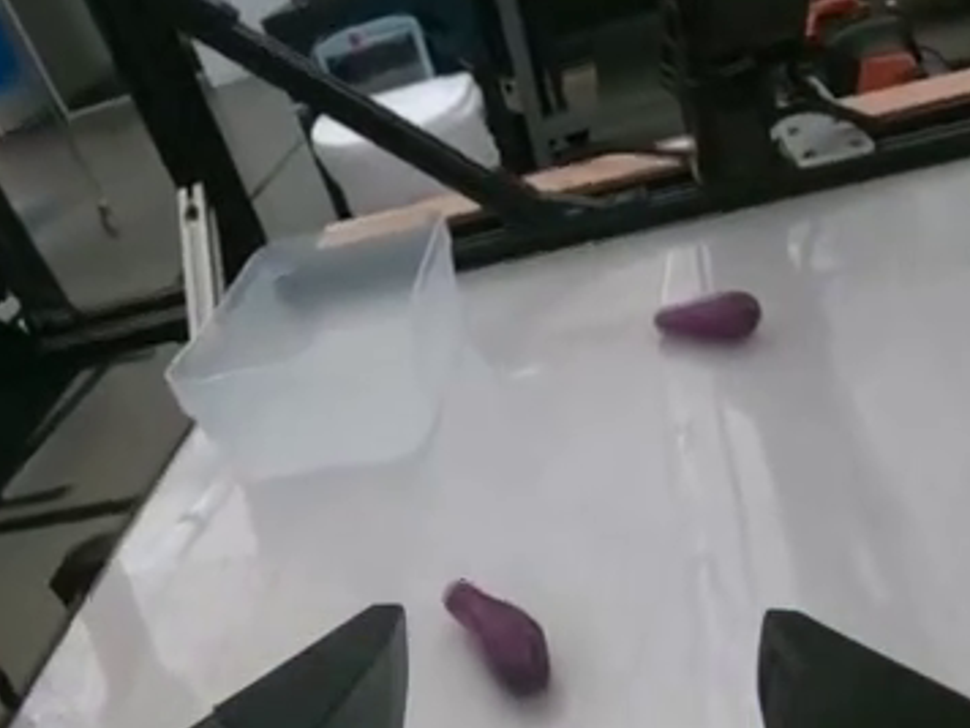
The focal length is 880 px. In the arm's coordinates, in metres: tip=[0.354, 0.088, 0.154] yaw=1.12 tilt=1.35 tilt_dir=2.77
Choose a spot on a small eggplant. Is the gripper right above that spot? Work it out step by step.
Small eggplant: pixel (508, 633)
Spot straight below the gripper: below the image
Error right in the image ≈ -0.052 m
Error up in the image ≈ 0.142 m
Image right, in the arm's axes = (cos(yaw), sin(yaw)) = (cos(1.12), sin(1.12)) = (0.436, 0.900)
Image up, in the arm's axes = (-sin(yaw), cos(yaw)) = (-0.900, 0.436)
Move = error right * image right + error up * image up = -0.052 * (0.436, 0.900) + 0.142 * (-0.900, 0.436) = (-0.150, 0.015) m
New position = tip + move = (0.354, 0.088) + (-0.150, 0.015) = (0.204, 0.103) m
Distance to move = sqrt((-0.150)^2 + 0.015^2) = 0.151 m
Lined up (within 0.02 m)? 0.151 >= 0.02, so no
